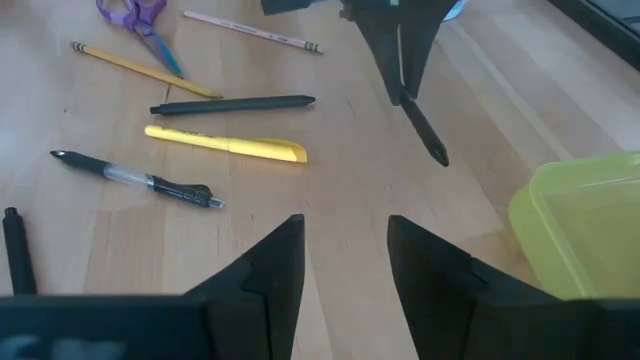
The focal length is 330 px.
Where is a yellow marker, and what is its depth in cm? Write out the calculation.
Pixel: (265, 148)
Endpoints: (145, 129), (306, 154)
Apparent size = √((306 − 145)² + (154 − 129)²) = 163 px
True size ≈ 13.4 cm
Distance = focal length × true size / apparent size = 330 × 13.4 / 163 = 27.1 cm
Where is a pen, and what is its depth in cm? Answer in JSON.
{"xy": [194, 194], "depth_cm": 22.7}
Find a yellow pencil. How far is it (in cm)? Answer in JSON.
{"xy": [81, 48], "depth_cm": 33.3}
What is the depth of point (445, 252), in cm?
7.7
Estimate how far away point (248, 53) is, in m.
0.337
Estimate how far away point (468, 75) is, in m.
0.323
